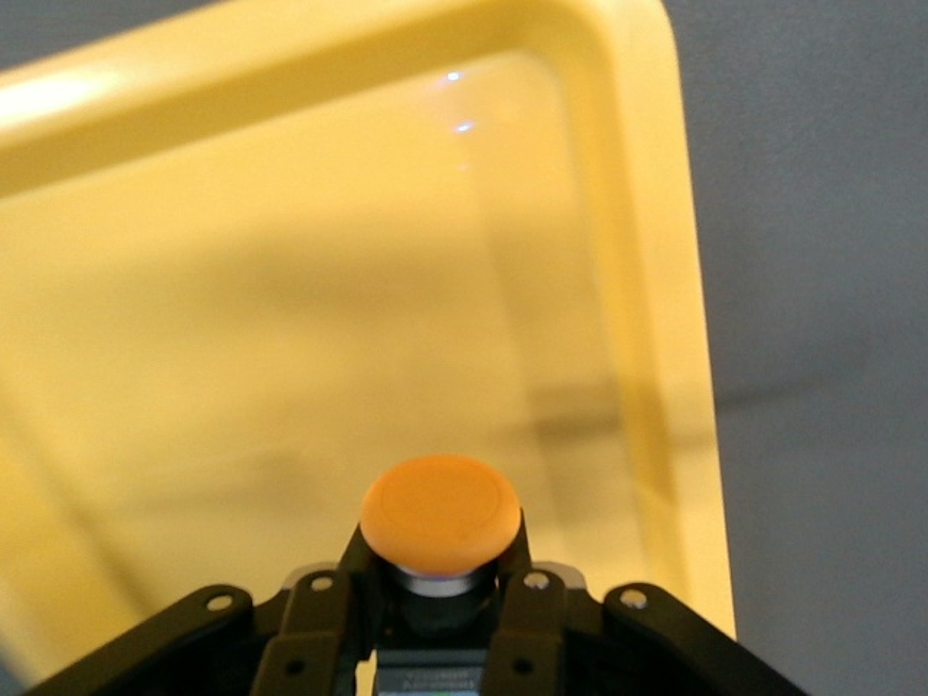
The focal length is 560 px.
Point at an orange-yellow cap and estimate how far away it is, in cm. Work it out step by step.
Pixel: (440, 515)
Edges: (361, 515), (519, 515)
Size in pixels = 519 - 361 = 158 px
True size ≈ 3.8 cm
Distance from the camera = focal length × true size / size in pixels = 560 × 3.8 / 158 = 13.5 cm
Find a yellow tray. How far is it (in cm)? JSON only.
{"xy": [324, 242], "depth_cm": 17.3}
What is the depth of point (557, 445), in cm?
20.2
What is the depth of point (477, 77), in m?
0.154
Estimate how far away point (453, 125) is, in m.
0.159
